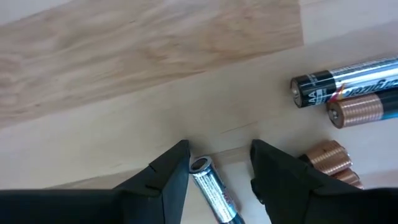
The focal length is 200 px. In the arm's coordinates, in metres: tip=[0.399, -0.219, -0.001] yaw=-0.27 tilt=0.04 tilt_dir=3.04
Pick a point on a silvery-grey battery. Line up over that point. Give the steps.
Silvery-grey battery: pixel (211, 187)
Where the gripper would land: (219, 149)
Error right in the image ≈ -0.005 m
Error up in the image ≈ -0.015 m
Image right, in the arm's axes = (cos(yaw), sin(yaw)) = (cos(-0.27), sin(-0.27)) = (0.964, -0.267)
Image up, in the arm's axes = (-sin(yaw), cos(yaw)) = (0.267, 0.964)
Move = error right · image right + error up · image up = -0.005 · (0.964, -0.267) + (-0.015) · (0.267, 0.964) = (-0.009, -0.013) m
New position = tip + move = (0.399, -0.219) + (-0.009, -0.013) = (0.390, -0.232) m
Distance to move = √((-0.009)² + (-0.013)²) = 0.016 m
Lined up before moving (within 0.02 m)? 0.016 < 0.02, so yes
